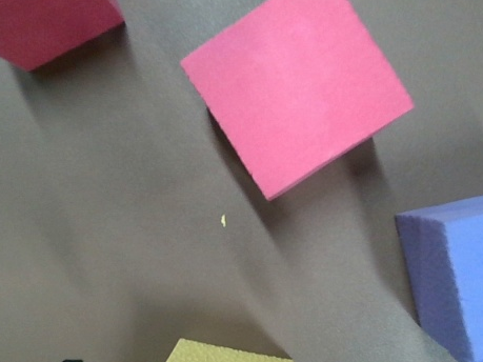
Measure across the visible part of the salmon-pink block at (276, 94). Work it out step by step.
Real span ≈ 5.9 cm
Endpoints: (222, 129), (369, 35)
Span in the image = sqrt((369 - 222)^2 + (129 - 35)^2) = 174 px
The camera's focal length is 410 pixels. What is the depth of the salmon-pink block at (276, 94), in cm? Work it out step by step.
Distance from the camera = focal length * real span / span in the image = 410 * 5.9 / 174 = 13.9 cm
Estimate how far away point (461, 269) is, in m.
0.141
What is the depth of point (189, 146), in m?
0.206
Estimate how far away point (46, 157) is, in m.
0.214
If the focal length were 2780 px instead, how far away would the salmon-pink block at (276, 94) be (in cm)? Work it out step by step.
Distance from the camera = focal length * real span / span in the image = 2780 * 5.9 / 174 = 94.3 cm
